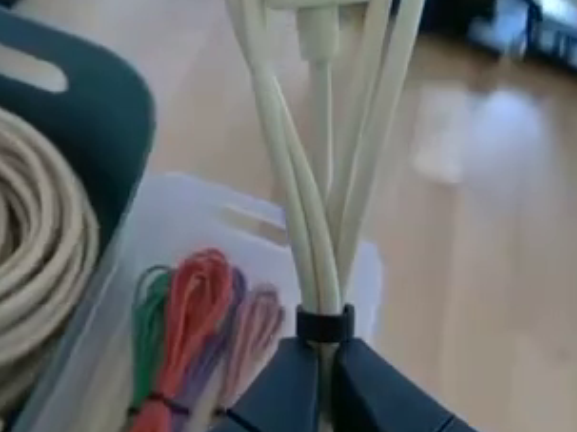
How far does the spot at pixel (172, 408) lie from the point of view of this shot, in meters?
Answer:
Maybe 0.315 m.
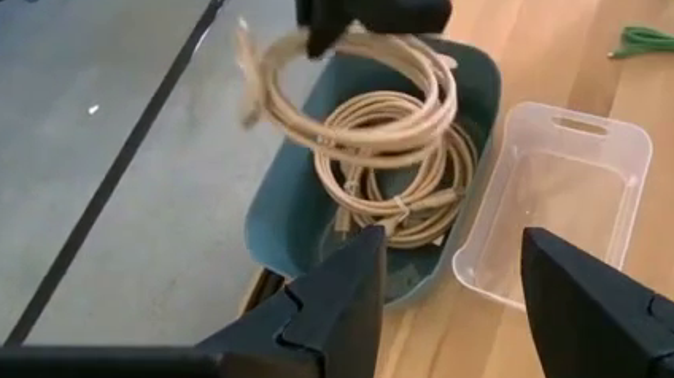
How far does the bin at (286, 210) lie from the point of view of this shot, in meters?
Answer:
Maybe 0.561 m.
